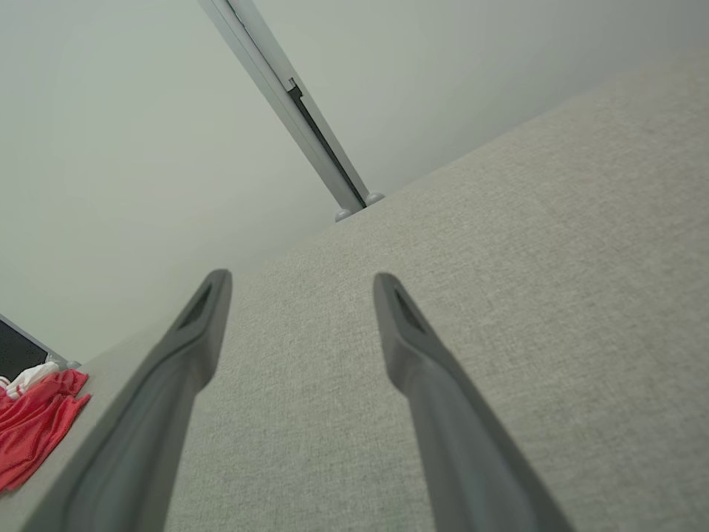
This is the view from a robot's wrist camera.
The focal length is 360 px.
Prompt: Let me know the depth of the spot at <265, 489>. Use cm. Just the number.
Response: 21.3

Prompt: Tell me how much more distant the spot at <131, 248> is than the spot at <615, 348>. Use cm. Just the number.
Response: 60.2

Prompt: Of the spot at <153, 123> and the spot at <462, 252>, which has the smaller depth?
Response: spot at <462, 252>

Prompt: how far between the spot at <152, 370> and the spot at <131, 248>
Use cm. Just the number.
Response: 86.4

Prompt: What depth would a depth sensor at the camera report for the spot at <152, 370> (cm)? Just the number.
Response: 6.9

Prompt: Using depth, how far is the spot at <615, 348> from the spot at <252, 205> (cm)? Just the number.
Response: 66.3

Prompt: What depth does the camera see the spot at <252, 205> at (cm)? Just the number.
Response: 73.2

